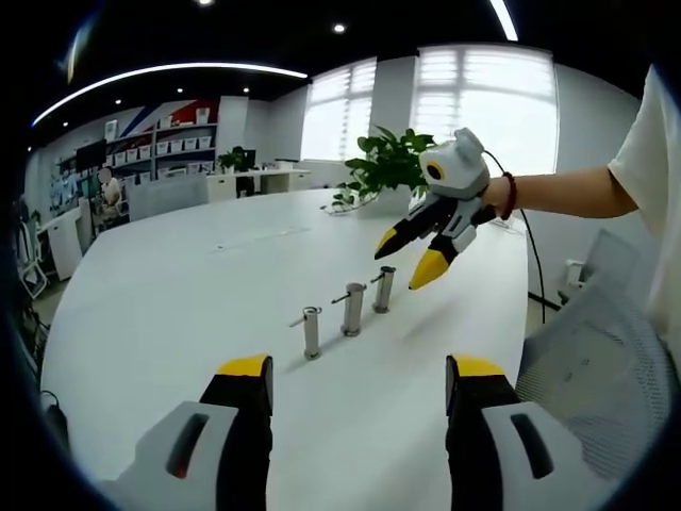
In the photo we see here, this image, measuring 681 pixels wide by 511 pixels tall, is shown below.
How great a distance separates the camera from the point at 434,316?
0.317 metres

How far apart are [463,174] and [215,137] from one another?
216.71 inches

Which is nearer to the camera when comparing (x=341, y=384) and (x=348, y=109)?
(x=341, y=384)

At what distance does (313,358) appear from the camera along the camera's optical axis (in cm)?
22.9

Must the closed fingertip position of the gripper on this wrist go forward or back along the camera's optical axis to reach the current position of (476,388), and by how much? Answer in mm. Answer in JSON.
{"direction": "back", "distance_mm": 47}

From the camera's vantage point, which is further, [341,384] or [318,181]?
[318,181]

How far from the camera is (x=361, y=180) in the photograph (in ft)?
2.662

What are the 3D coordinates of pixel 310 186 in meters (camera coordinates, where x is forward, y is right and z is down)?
(3.565, -0.763, -1.216)

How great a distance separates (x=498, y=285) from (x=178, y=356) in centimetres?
57.2

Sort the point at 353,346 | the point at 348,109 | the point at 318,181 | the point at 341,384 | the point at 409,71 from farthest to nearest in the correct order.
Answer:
the point at 318,181 > the point at 348,109 > the point at 409,71 > the point at 353,346 > the point at 341,384

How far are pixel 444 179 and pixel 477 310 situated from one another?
226mm

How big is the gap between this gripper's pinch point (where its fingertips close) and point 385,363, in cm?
13.3

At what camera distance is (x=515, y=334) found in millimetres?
277

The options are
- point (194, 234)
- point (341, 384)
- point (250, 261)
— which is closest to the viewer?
point (341, 384)

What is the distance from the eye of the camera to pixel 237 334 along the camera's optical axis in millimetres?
240

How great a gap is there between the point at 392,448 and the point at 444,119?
2.836 meters

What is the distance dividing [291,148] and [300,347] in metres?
4.931

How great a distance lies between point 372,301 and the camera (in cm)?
34.0

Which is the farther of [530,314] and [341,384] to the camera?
[530,314]

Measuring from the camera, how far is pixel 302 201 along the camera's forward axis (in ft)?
3.199

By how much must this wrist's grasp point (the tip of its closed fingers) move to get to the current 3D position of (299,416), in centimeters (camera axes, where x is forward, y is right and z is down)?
(4.6, -5.4, 8.1)

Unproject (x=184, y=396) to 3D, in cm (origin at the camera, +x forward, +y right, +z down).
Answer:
(14.3, -17.0, 13.5)

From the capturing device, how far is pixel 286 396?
0.179 meters

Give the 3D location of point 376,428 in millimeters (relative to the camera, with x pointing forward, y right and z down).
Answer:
(158, 18, 148)

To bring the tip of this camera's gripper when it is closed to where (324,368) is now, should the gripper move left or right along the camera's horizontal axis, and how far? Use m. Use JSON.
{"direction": "left", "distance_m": 0.037}

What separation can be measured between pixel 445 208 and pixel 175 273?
482mm

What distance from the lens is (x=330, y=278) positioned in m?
0.390
